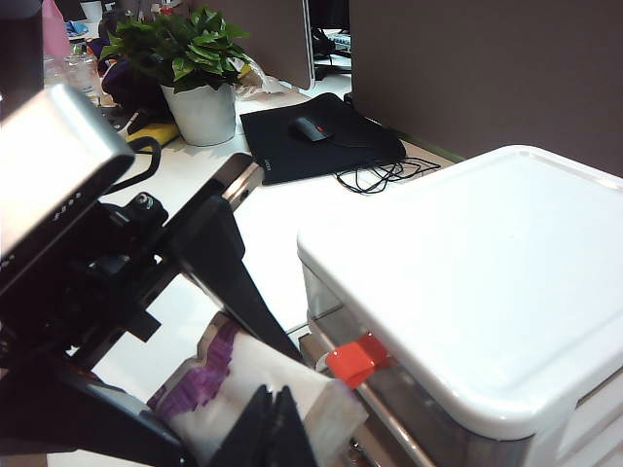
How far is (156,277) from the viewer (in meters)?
0.176

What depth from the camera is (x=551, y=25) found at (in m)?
0.546

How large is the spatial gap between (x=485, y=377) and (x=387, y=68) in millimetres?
796

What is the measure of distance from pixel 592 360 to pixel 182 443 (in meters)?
0.141

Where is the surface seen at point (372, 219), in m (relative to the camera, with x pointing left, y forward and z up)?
(-0.027, 0.217, 0.006)

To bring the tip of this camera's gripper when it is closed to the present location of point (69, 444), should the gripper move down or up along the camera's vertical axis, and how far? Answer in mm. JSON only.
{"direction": "down", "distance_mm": 33}

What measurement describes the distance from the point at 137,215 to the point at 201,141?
0.843m

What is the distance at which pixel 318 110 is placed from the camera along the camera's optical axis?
1.020m

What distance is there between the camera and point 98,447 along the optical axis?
149mm

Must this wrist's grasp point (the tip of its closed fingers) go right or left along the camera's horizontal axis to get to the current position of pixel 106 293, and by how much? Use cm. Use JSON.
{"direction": "left", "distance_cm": 7.3}

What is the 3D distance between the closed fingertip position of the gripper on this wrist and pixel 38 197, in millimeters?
78

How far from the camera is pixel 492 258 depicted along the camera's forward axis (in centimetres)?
18.7

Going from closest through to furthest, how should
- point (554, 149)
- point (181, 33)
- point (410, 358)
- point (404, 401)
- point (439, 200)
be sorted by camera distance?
point (410, 358) < point (404, 401) < point (439, 200) < point (554, 149) < point (181, 33)

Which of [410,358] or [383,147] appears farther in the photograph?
[383,147]

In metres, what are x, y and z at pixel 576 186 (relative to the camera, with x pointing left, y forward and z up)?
(-0.135, 0.231, 0.024)

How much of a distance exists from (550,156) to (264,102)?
1.008m

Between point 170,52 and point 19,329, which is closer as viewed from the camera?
point 19,329

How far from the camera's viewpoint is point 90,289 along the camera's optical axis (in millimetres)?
169

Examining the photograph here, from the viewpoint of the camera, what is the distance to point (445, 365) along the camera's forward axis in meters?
0.145

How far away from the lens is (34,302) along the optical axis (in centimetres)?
16.0

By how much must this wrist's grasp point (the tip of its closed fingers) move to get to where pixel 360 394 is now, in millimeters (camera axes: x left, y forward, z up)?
(-29, 109, -38)

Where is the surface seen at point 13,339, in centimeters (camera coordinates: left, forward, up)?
(10.9, 15.9, -3.8)

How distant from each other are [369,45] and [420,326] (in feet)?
2.667

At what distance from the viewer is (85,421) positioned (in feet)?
0.492

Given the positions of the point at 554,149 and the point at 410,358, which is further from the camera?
the point at 554,149

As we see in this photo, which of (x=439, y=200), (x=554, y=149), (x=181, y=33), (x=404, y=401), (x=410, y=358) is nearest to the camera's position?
(x=410, y=358)

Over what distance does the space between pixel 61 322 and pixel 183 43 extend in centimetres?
78.6
